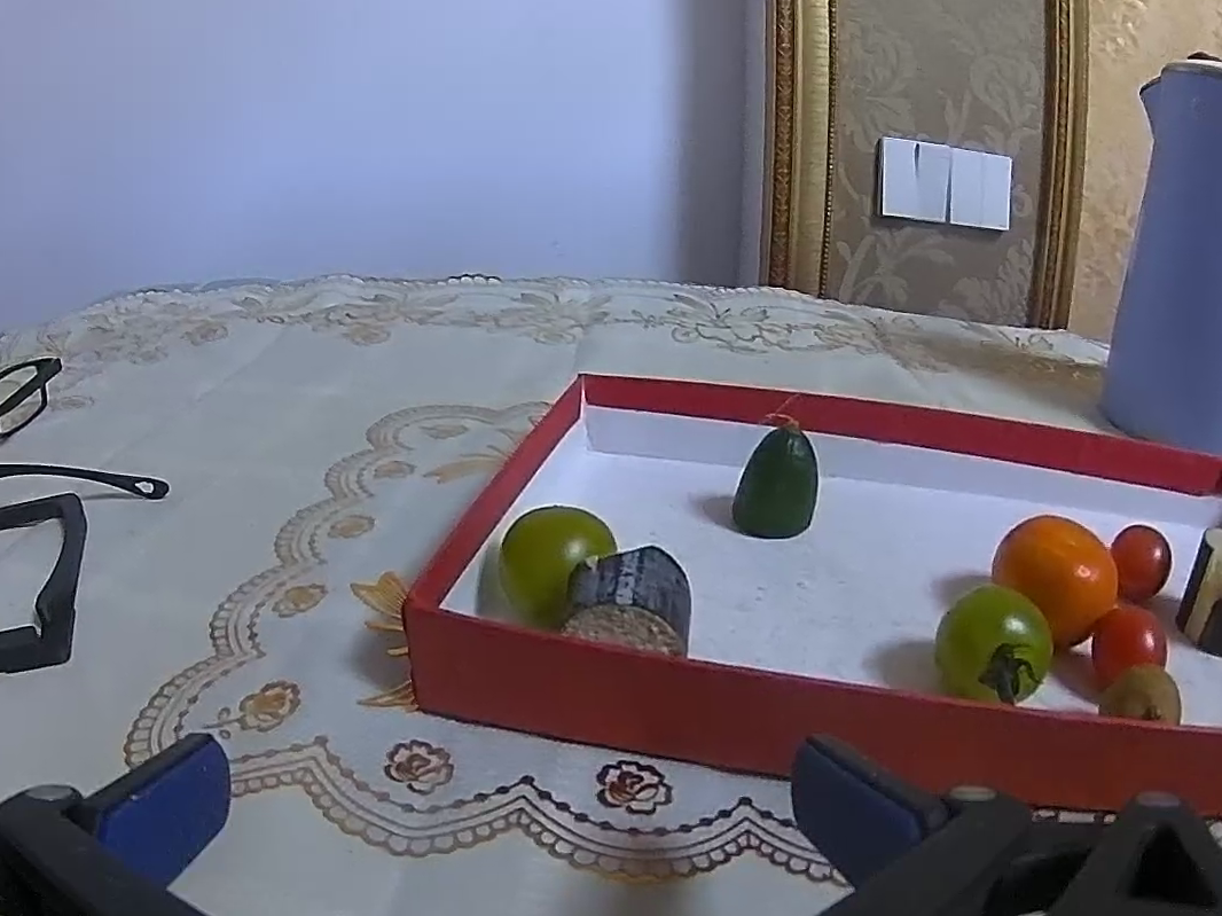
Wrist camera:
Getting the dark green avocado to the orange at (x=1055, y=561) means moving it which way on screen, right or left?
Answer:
Right.
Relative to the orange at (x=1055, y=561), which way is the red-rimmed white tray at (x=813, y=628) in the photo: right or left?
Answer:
Left.
